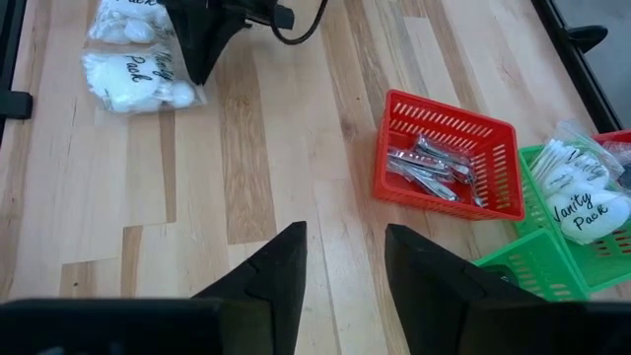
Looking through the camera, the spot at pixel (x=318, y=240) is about 31.4cm away.
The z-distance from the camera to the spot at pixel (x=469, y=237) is 35.4cm.
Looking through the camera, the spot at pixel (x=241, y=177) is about 31.9cm away.
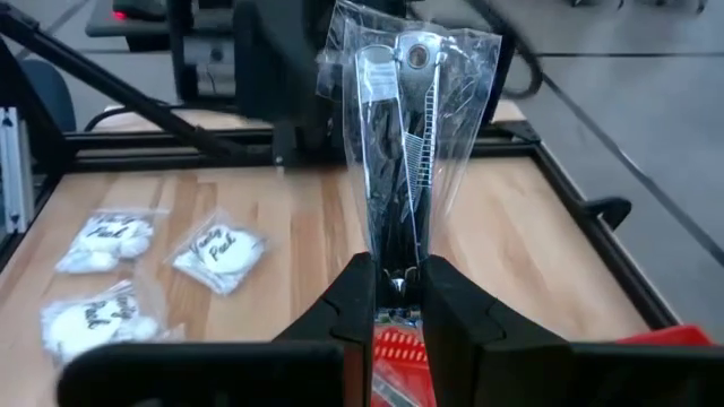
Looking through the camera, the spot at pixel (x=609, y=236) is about 48.9cm away.
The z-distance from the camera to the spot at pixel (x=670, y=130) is 244.2cm.
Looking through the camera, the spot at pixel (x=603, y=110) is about 257.2cm away.
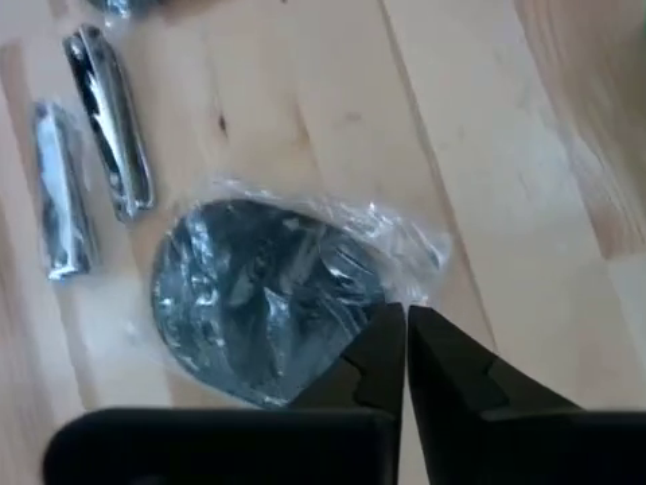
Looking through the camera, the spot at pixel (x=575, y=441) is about 3.4cm away.
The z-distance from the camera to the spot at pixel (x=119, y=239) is 19.6cm.
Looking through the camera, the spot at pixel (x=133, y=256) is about 19.4cm away.
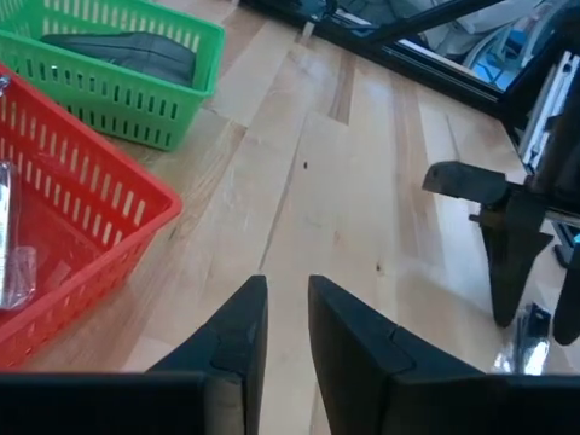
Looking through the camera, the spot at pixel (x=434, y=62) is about 60.8cm away.
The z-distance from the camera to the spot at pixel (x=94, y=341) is 16.5cm.
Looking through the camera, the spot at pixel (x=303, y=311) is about 22.2cm away.
